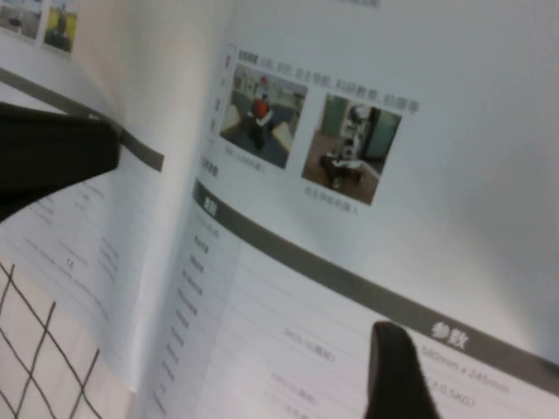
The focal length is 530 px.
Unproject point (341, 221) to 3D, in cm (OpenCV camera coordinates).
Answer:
(1.9, 0.0, 16.2)

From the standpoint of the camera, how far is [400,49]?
14.9cm

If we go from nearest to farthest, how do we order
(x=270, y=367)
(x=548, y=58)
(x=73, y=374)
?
(x=548, y=58)
(x=270, y=367)
(x=73, y=374)

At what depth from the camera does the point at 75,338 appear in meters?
0.292

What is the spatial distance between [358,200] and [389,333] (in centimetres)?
5.7

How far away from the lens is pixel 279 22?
17.2 centimetres

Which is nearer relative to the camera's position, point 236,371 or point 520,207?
point 520,207

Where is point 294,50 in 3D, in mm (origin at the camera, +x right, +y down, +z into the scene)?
(5, -54, 168)

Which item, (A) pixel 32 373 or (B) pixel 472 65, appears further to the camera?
(A) pixel 32 373

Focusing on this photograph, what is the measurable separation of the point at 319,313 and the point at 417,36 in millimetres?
87

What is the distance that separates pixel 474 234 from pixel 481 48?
0.159 ft

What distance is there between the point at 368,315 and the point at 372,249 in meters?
0.020

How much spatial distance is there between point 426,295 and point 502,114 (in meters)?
0.052

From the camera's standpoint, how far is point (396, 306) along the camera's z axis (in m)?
0.154

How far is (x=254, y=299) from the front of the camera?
18.5 centimetres

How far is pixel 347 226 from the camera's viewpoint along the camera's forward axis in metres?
0.161

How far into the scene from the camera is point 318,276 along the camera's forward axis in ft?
0.553

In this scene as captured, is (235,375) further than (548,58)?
Yes

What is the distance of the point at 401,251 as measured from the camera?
15.2 cm

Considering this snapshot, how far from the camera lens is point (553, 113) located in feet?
0.427

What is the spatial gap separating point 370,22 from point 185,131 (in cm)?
9.0

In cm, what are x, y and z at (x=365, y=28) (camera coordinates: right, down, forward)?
(2.5, -5.6, 15.5)

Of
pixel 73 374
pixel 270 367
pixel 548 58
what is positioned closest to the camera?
pixel 548 58
